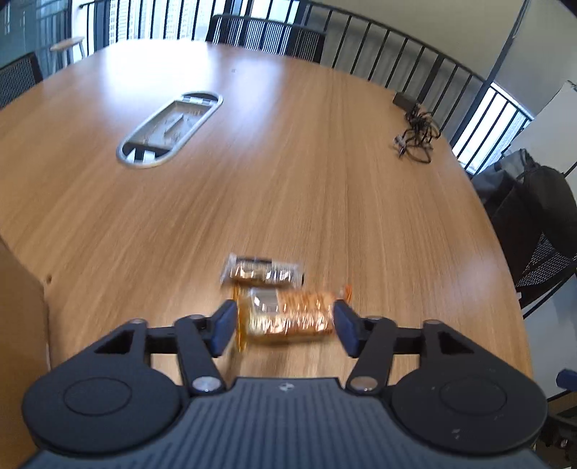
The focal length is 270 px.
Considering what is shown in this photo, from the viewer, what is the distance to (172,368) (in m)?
0.168

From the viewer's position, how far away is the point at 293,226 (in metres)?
0.286

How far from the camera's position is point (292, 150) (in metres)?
0.375

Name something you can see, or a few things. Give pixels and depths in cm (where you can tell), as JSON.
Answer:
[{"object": "oval cable hatch", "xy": [169, 128]}, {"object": "brown cardboard box", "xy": [18, 306]}, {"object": "dark band", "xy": [255, 260]}, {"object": "wooden table", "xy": [324, 180], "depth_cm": 34.8}]

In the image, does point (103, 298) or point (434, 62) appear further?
point (434, 62)

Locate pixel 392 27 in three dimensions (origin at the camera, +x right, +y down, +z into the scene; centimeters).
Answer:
(63.6, -127.9, 112.4)

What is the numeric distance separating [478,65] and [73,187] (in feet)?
6.798

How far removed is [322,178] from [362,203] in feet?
0.206

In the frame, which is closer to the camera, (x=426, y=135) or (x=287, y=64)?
(x=426, y=135)

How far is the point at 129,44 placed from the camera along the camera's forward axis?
65.7 centimetres

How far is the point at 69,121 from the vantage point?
0.324 m

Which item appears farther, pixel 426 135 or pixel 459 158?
pixel 459 158

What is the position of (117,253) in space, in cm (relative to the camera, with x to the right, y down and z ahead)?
(-15.7, 1.1, 21.6)

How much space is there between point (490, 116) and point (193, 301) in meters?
2.100

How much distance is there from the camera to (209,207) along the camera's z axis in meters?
0.275

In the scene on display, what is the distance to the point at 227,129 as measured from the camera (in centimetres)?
37.8

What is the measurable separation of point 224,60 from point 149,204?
1.892 feet

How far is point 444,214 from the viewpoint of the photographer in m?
0.379
